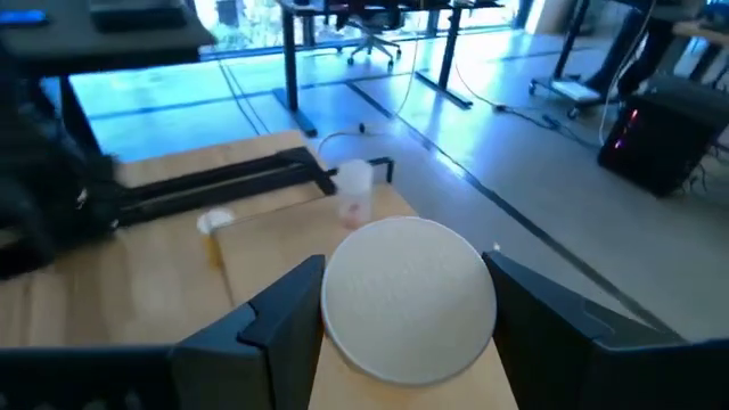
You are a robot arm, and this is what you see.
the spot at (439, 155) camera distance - 234 cm
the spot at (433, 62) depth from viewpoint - 356 cm
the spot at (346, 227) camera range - 37 cm
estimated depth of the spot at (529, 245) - 177 cm
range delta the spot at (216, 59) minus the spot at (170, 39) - 242 cm
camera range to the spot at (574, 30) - 328 cm
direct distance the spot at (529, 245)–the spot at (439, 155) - 84 cm
